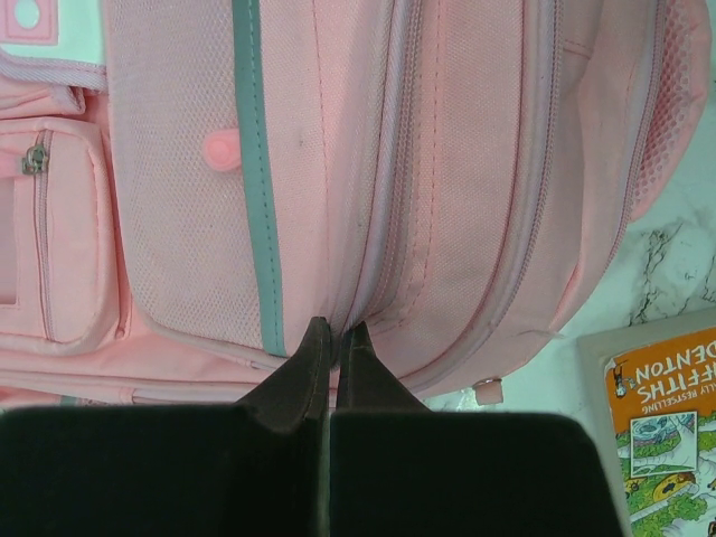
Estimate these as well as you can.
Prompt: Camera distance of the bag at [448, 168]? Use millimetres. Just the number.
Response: 140

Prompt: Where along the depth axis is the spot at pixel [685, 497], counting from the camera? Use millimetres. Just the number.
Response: 258

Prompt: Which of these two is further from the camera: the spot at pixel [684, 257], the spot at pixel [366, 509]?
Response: spot at pixel [684, 257]

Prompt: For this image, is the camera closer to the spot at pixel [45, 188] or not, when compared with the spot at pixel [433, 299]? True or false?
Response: False.

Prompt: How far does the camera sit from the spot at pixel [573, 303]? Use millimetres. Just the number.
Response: 177

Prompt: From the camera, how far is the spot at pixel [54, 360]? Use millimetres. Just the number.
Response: 196

